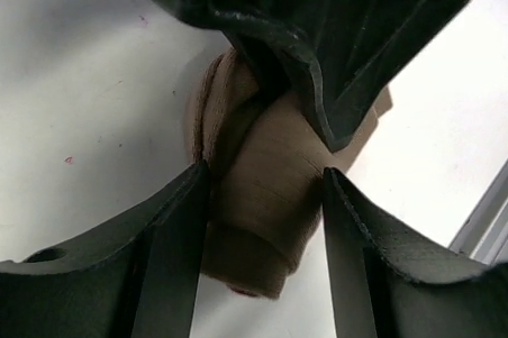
**What distance lies between the ribbed tan-brown sock and the tips of the gripper?**
~0.9 cm

